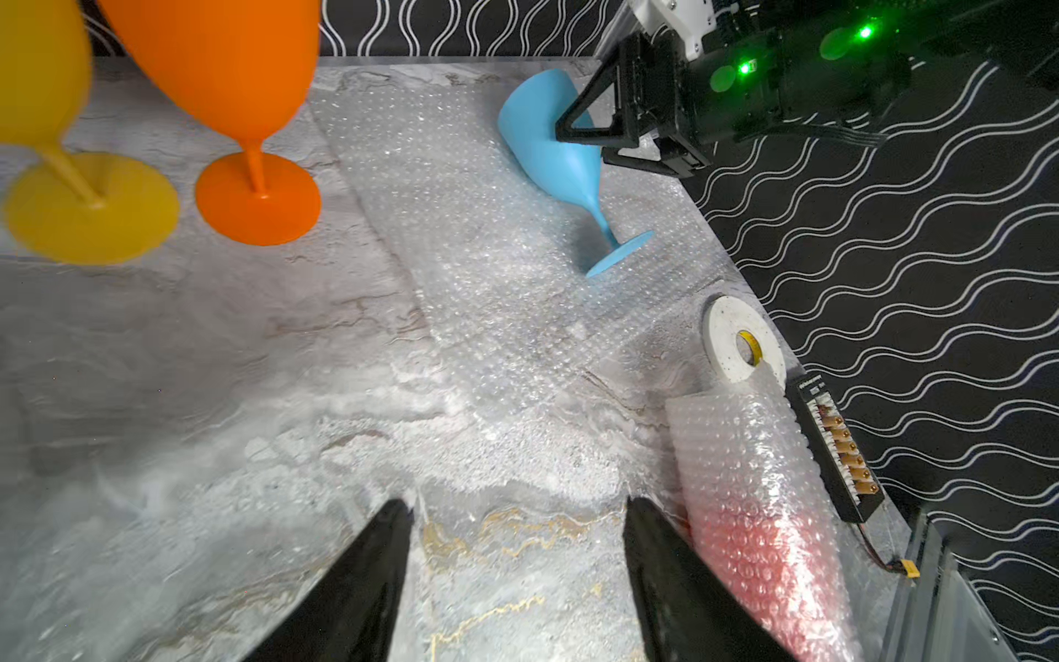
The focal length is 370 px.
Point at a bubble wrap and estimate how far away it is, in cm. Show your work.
Pixel: (498, 251)
Opposite edges: (452, 83), (610, 349)
Span in pixels = √((610 - 452)² + (349 - 83)²) = 309 px
Actual span ≈ 30.8 cm
Distance = focal length × actual span / span in pixels = 370 × 30.8 / 309 = 36.9 cm
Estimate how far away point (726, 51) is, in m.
0.257
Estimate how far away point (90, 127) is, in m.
0.238
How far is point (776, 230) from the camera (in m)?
0.498
